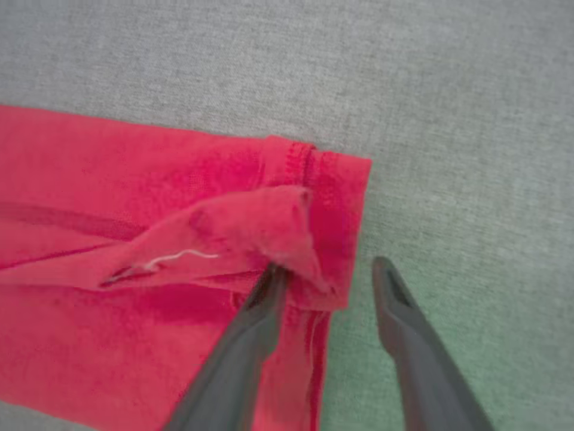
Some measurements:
the point at 487,173 distance from viewpoint - 0.112 metres
the point at 98,246 vs the point at 493,304 depth delta - 0.032 metres
depth of the point at 403,94 - 0.124 metres
